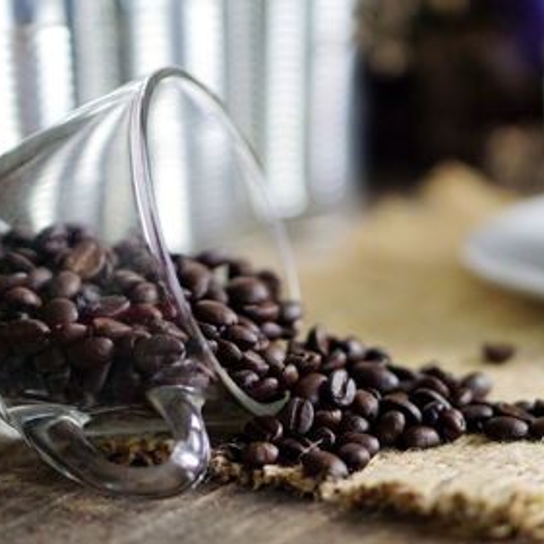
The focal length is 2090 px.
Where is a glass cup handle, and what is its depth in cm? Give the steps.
Position in the image: (120, 477)
Endpoints: (37, 450), (208, 446)
Span in the image = √((208 - 37)² + (450 - 446)²) = 171 px
Real span ≈ 3.7 cm
Distance from the camera = focal length · real span / span in the image = 2090 · 3.7 / 171 = 45.2 cm
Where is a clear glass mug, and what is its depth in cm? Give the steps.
Position in the image: (117, 196)
Endpoints: (0, 432), (206, 91)
Span in the image = √((206 - 0)² + (432 - 91)²) = 398 px
Real span ≈ 9.4 cm
Distance from the camera = focal length · real span / span in the image = 2090 · 9.4 / 398 = 49.4 cm
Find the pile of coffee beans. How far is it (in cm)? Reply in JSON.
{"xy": [244, 324], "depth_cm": 49.0}
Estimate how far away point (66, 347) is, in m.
0.466
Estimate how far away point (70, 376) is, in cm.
46.6
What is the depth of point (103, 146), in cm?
49.6
